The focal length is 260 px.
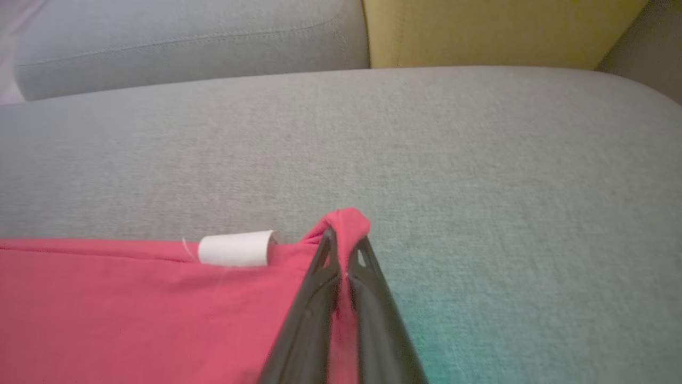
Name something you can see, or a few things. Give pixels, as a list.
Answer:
- white tag [235,248]
- red hem [347,220]

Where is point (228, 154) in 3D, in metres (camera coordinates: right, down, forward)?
(-0.077, -0.040, 0.179)

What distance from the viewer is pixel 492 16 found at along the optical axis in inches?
10.67

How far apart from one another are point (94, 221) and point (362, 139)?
0.177 m

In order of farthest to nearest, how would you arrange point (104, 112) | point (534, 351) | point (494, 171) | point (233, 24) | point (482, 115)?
point (233, 24), point (104, 112), point (482, 115), point (494, 171), point (534, 351)

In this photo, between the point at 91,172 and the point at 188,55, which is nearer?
the point at 91,172

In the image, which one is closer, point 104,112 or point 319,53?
point 104,112

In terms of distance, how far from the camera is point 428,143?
0.180 meters

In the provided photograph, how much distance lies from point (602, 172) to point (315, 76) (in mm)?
233

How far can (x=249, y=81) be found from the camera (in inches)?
9.34

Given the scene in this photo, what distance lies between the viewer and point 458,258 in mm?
138

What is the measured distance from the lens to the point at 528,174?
0.165 meters

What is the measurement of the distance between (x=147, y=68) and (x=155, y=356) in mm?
413

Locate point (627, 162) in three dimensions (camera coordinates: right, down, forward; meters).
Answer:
(0.198, -0.035, 0.173)

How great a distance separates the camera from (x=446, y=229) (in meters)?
0.146

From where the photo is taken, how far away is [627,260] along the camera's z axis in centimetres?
13.6

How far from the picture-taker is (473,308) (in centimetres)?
12.6

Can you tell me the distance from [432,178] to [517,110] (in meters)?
0.106
